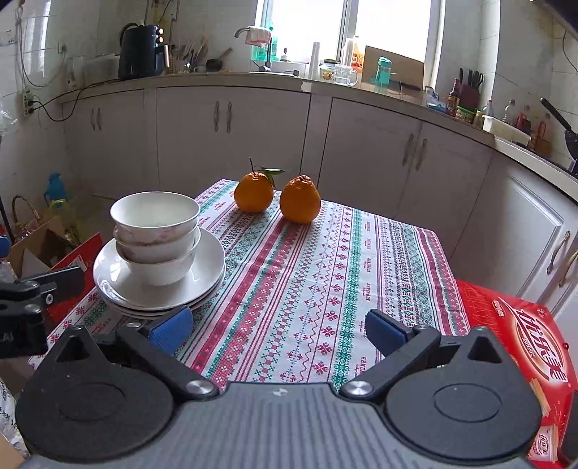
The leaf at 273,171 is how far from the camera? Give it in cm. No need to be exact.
50 centimeters
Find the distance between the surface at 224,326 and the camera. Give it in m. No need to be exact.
0.31 meters
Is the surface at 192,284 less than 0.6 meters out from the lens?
yes
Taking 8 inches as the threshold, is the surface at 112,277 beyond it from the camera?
yes
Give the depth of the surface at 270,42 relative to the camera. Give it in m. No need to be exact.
1.15 meters
